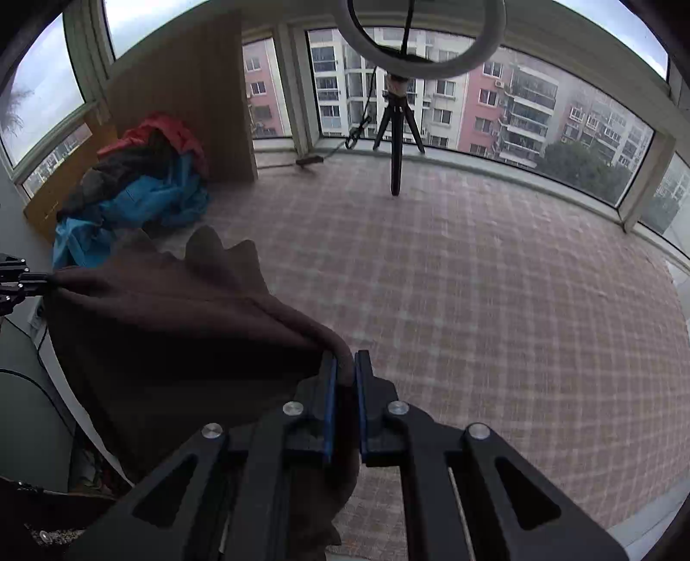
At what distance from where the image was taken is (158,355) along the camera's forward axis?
0.481ft

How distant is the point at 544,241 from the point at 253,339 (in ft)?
1.937

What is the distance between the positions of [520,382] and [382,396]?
0.331m

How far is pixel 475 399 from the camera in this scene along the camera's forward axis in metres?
0.293

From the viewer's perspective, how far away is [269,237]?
45.5cm

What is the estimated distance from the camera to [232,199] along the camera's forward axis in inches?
20.74

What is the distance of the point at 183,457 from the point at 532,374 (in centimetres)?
41.3

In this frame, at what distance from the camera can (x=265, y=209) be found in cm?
50.1

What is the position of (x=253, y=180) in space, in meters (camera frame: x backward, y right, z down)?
(-0.557, -0.209, -0.251)

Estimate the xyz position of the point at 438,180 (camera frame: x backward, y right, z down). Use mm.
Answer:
(-551, 217, -249)

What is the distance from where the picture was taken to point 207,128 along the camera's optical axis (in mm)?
454

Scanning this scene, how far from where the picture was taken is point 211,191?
55.3cm

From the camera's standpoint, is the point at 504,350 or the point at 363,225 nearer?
the point at 504,350

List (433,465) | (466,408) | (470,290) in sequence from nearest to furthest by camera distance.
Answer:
(433,465) < (466,408) < (470,290)

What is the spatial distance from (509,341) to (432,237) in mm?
221

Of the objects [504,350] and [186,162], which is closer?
[504,350]

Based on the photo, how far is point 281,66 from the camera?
396mm

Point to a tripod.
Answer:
[399, 130]
